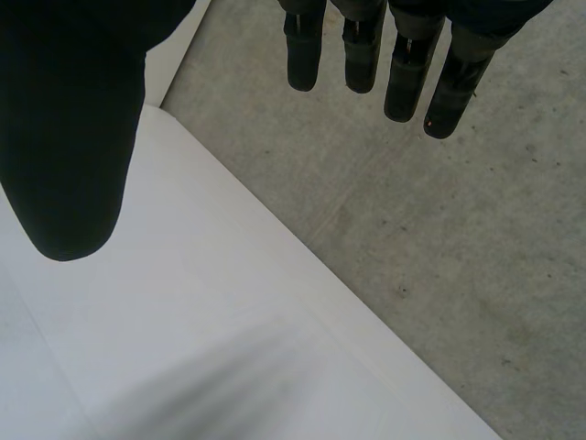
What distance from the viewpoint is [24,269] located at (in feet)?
1.180

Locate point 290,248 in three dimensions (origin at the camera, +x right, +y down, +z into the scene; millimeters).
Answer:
(2, 65, 737)

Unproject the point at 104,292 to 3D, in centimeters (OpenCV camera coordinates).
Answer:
(-20.3, 8.3, 39.3)

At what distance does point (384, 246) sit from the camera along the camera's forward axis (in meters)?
0.707

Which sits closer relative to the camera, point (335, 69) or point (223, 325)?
point (223, 325)

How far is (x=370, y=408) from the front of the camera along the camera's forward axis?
0.492m

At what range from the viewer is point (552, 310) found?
0.575 metres

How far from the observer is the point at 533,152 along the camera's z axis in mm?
577

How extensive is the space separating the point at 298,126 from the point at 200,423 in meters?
0.607

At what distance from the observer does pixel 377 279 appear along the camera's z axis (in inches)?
28.21

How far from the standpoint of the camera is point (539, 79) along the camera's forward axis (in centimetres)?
56.8

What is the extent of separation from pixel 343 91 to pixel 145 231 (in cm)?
47.3

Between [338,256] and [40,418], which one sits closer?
[40,418]

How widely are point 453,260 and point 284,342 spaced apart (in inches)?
13.75

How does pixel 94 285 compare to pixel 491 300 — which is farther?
pixel 491 300

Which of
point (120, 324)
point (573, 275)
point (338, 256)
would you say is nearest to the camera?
point (120, 324)

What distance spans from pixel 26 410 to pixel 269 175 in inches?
24.80

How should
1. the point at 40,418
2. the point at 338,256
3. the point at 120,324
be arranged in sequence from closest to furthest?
the point at 40,418, the point at 120,324, the point at 338,256

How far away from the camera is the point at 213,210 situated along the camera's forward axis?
682 millimetres

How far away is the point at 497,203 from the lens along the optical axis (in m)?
0.605

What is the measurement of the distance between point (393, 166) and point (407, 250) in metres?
0.163

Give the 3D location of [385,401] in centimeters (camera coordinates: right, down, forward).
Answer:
(14.0, 26.8, 52.2)

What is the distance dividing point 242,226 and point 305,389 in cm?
33.1
